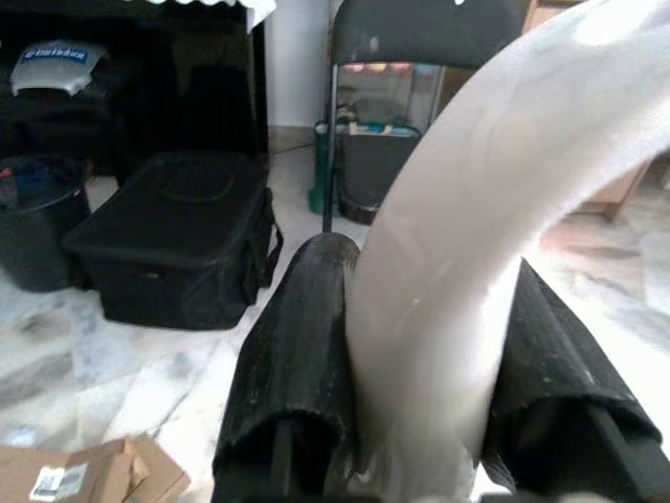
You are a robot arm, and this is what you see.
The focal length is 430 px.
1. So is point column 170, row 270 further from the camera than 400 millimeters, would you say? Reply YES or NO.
YES
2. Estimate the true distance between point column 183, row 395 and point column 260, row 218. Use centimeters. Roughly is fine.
approx. 42 centimeters
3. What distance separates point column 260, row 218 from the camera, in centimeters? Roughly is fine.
approx. 100 centimeters
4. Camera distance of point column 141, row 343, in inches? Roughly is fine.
approx. 36 inches
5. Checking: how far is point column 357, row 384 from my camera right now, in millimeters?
approx. 62 millimeters
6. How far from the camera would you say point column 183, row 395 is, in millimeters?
approx. 843 millimeters
